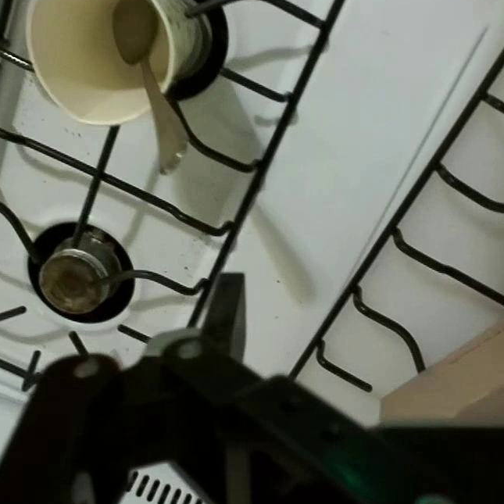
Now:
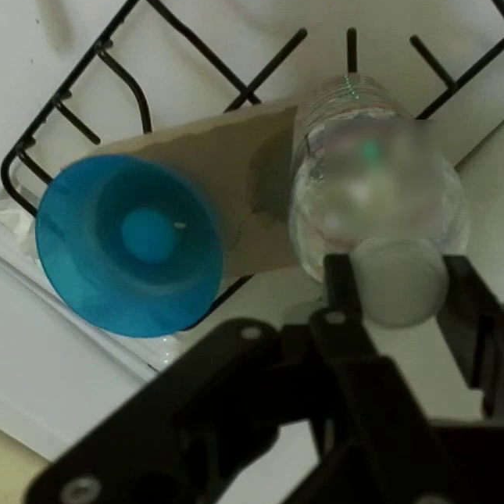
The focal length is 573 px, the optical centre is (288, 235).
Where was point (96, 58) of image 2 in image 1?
[345, 306]
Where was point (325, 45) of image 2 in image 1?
out of view
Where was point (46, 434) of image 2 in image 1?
out of view
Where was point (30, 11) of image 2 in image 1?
[272, 276]
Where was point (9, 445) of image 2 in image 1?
out of view
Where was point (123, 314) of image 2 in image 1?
out of view
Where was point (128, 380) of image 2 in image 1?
out of view
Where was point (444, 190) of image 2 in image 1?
out of view
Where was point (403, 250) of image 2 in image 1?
out of view
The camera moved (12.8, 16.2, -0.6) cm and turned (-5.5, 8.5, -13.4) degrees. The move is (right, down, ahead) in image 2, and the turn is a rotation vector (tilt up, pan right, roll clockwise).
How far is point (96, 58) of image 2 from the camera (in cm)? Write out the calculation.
Match in image 1: (345, 306)
Lens distortion: small
With the camera's turn undone = (345, 306) rotated by (5.5, -8.5, 13.4) degrees = (249, 252)
Parallax in y = 252 - 58 = 194 px
Pixels from centre = 252 - 235 = 17 px
Depth = (focal length * move down - pixels from centre * move ahead) / parallax = (573 * 16.2 - 17 * (-0.6)) / 194 = (9282.6 - (-10.2)) / 194 = 9292.8 / 194 = 47.9 cm
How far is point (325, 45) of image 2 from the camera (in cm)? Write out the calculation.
Match in image 1: out of view, so can't triangulate
Depth by eye: about 45.4 cm
